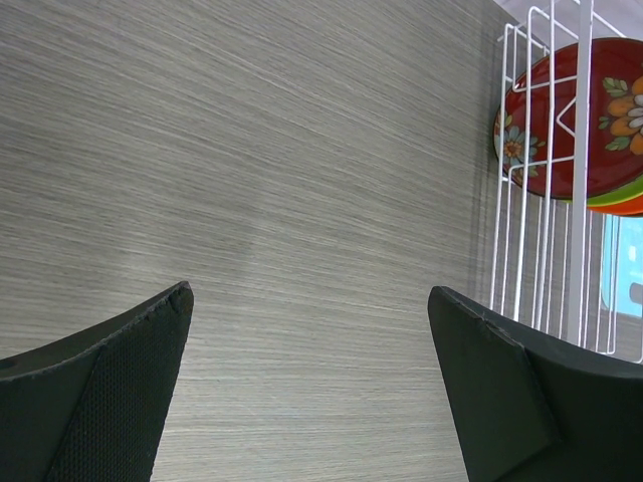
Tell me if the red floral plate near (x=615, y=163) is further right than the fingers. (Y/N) Y
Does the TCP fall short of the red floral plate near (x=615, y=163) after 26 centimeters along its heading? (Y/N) N
